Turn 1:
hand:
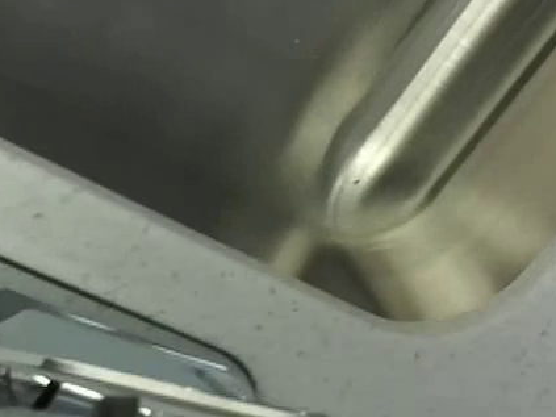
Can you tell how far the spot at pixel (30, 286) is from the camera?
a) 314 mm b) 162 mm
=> a) 314 mm
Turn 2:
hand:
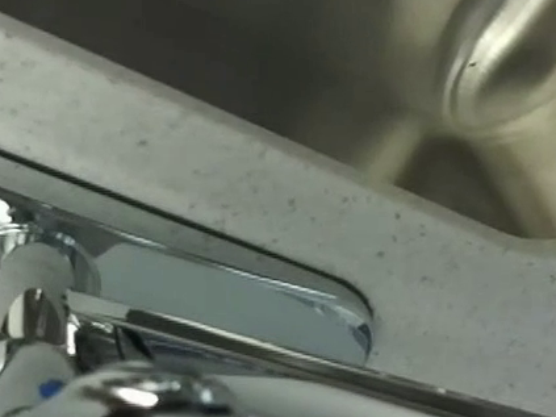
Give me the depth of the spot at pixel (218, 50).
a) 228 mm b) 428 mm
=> b) 428 mm
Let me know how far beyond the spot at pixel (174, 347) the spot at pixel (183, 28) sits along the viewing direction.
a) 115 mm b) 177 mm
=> b) 177 mm
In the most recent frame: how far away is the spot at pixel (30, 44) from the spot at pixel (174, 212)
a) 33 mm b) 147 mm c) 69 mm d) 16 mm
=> c) 69 mm
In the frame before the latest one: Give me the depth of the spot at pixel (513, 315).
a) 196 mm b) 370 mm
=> b) 370 mm
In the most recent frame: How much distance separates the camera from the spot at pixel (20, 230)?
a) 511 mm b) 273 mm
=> b) 273 mm
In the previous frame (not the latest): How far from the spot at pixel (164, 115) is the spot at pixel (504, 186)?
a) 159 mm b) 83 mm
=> a) 159 mm
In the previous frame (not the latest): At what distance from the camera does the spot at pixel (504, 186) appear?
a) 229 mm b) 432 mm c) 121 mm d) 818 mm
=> b) 432 mm
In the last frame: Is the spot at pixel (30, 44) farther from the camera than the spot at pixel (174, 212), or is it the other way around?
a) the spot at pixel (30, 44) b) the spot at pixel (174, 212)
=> b) the spot at pixel (174, 212)
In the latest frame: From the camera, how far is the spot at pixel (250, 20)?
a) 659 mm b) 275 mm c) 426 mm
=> c) 426 mm
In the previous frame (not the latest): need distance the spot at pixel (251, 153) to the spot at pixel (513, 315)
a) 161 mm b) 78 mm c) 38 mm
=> a) 161 mm
